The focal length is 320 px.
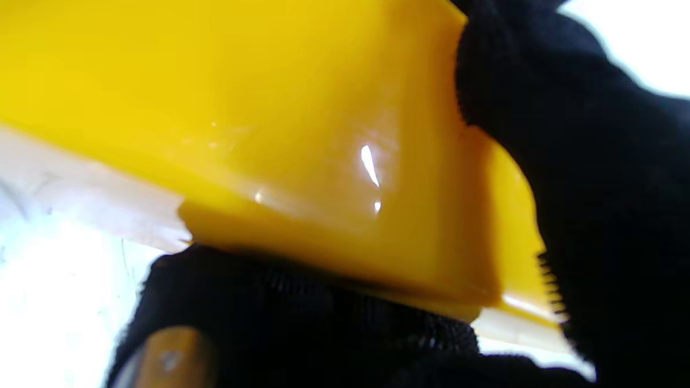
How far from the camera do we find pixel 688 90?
0.44 meters

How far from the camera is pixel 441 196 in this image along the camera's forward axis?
0.259 feet

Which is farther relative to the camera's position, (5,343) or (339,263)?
(5,343)

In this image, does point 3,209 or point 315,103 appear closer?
point 315,103

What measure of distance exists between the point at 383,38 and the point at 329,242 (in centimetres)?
5.1

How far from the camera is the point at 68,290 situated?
8.93 inches

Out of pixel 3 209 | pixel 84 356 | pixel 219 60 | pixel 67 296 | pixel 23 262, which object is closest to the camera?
pixel 219 60

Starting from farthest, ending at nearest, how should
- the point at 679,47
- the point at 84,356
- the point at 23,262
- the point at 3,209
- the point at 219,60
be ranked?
the point at 679,47 → the point at 84,356 → the point at 23,262 → the point at 3,209 → the point at 219,60

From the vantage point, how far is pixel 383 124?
2.94 inches

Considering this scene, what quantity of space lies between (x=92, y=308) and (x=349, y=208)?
0.993 feet

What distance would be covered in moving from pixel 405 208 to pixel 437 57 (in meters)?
0.04

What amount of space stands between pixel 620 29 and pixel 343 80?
591 mm

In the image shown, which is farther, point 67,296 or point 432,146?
point 67,296

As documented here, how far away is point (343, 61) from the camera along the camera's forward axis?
72 mm

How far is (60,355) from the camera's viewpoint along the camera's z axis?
0.844ft

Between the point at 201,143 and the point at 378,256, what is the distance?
4.2 centimetres

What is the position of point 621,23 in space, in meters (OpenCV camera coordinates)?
(0.400, -0.248, 0.452)

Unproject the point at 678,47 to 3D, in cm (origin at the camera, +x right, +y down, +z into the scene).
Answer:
(46.9, -20.7, 43.8)

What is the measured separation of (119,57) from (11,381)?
0.31 metres

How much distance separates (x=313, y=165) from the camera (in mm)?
66

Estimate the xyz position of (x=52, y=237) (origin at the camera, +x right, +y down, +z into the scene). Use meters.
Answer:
(-0.179, 0.027, 0.190)

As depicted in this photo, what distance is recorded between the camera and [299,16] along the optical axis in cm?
6.8

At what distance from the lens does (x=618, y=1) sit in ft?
1.49
